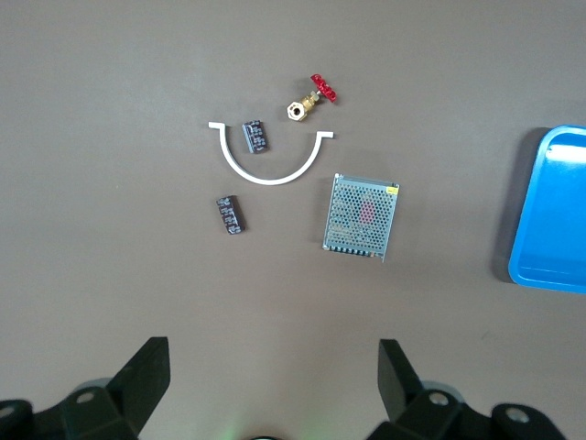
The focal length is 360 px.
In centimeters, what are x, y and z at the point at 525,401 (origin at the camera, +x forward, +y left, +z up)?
(66.8, -43.5, -33.8)

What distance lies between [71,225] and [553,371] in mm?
915

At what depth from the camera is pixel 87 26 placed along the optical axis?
555mm

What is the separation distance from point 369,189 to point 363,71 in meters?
0.187

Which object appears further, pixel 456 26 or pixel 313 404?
pixel 313 404

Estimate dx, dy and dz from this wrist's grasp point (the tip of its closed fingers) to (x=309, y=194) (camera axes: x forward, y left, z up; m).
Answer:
(0.436, -0.034, 0.111)

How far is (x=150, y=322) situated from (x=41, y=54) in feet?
1.583

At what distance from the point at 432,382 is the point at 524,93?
528mm

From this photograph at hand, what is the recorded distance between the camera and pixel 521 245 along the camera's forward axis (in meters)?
0.574

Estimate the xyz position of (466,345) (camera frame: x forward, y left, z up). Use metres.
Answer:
(0.648, -0.314, -0.223)

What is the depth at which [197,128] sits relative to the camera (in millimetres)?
583

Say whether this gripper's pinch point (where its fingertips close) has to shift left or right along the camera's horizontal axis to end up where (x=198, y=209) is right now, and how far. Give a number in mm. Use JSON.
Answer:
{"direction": "left", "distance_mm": 157}

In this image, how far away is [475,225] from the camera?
1.980 ft

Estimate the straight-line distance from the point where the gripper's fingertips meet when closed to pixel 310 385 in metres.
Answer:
0.565

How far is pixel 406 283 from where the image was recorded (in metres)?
0.627

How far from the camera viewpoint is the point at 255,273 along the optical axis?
2.067 feet

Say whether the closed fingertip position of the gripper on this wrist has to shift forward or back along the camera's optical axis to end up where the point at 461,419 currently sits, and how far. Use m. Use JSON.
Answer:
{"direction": "back", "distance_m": 0.066}

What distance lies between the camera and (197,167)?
595 millimetres

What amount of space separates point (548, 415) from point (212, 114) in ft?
2.720

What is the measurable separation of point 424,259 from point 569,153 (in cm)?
28.9

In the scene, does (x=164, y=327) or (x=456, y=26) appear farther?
(x=164, y=327)

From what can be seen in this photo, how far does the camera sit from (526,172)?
1.916 ft

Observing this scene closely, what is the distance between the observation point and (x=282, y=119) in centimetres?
57.7

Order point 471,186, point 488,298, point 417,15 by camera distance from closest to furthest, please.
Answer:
1. point 417,15
2. point 471,186
3. point 488,298

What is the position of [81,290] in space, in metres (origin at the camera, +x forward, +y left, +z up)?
(0.644, 0.391, -0.121)

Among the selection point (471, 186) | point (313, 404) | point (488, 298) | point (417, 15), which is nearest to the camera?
point (417, 15)

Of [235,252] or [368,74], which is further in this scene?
[235,252]
